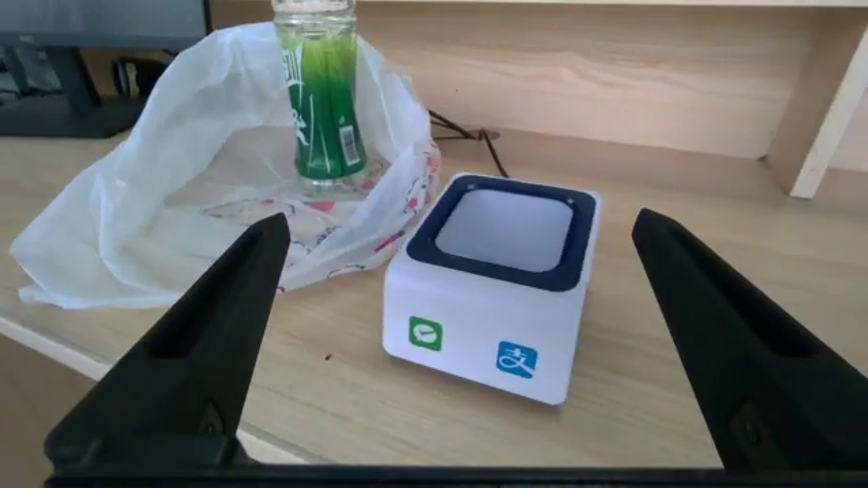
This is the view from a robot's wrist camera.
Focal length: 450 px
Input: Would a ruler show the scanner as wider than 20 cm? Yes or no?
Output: No
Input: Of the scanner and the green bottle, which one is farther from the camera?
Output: The green bottle
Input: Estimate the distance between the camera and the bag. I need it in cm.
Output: About 30.7 cm
